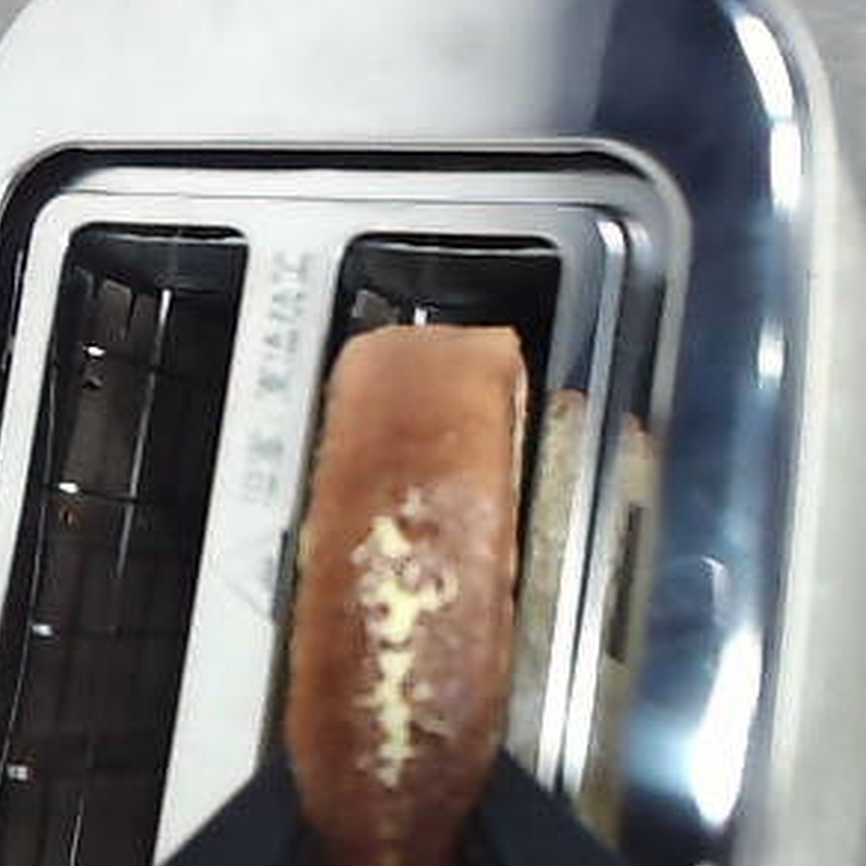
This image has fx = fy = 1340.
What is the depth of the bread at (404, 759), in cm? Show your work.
Real size: about 1.6 cm
Endpoints: (288, 752), (487, 765)
Apparent size = sqrt((487 - 288)^2 + (765 - 752)^2) = 199 px
Depth = focal length * real size / apparent size = 1340 * 1.6 / 199 = 10.8 cm
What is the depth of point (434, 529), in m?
0.104
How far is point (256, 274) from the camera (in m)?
0.215
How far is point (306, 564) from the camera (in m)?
0.108
